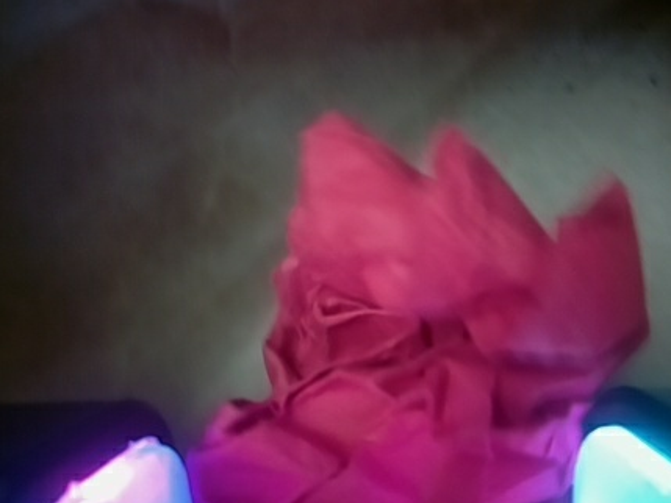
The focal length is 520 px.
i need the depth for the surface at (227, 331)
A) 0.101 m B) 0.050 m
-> A)
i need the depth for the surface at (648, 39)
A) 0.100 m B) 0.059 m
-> A)
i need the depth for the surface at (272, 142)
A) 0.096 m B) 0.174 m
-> A)
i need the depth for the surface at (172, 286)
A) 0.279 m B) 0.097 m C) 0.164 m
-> B)
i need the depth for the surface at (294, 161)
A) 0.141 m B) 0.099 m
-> B)
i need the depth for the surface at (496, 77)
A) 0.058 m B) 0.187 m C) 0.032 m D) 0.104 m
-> D)
